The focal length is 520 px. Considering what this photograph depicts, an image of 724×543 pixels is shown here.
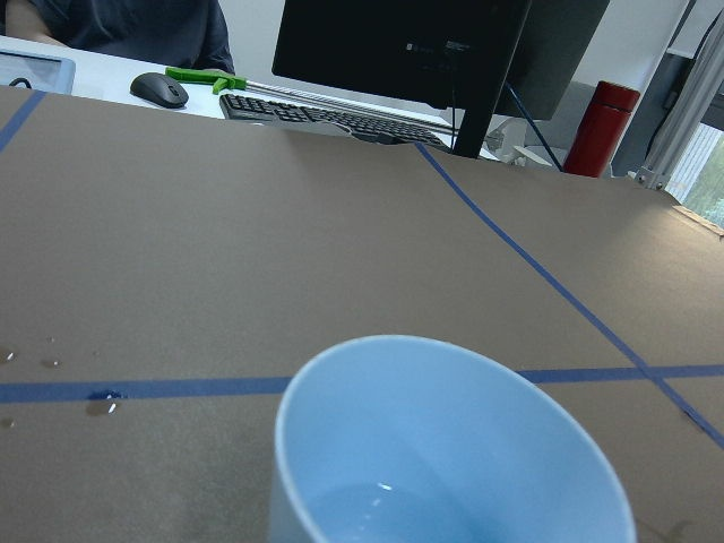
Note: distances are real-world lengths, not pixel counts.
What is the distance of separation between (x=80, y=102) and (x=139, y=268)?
0.299m

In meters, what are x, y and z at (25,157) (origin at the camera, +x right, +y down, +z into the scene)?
(-0.239, -0.079, 0.369)

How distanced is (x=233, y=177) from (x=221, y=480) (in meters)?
0.291

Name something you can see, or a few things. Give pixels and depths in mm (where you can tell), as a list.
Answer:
- keyboard [327,114]
- red bottle [588,128]: 790 mm
- little water [373,502]

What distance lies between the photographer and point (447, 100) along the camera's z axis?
78.3 centimetres

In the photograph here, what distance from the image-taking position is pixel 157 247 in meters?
0.311

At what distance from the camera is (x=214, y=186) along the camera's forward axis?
404 mm

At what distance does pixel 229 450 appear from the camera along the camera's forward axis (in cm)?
19.9

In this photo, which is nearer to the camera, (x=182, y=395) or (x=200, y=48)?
(x=182, y=395)

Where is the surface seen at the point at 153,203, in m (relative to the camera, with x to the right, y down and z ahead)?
(-0.143, -0.046, 0.357)

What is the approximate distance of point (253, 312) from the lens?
27.7 centimetres

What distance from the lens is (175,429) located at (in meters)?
0.201

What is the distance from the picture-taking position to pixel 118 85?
910mm

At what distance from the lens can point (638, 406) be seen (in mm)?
289

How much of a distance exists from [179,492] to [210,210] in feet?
0.744

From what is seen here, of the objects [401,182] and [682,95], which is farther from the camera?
[682,95]

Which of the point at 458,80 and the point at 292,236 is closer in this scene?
the point at 292,236

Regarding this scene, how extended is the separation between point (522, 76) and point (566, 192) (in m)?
0.285
